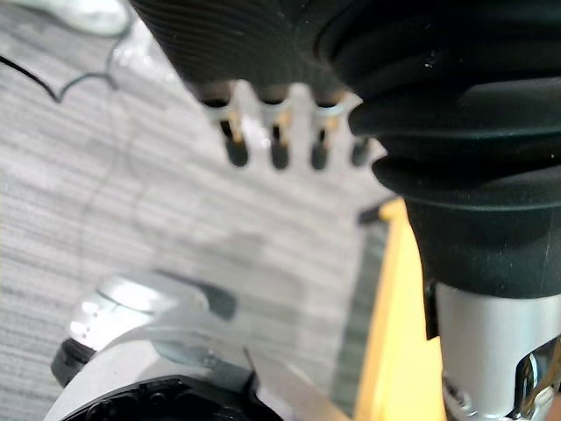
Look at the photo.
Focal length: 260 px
camera-to-floor near (105,220) distance:
503 millimeters
pixel (210,236) / pixel (4,226) distance:
338 millimeters
viewer distance to pixel (66,123):
508 millimeters
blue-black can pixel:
no blue-black can in this image
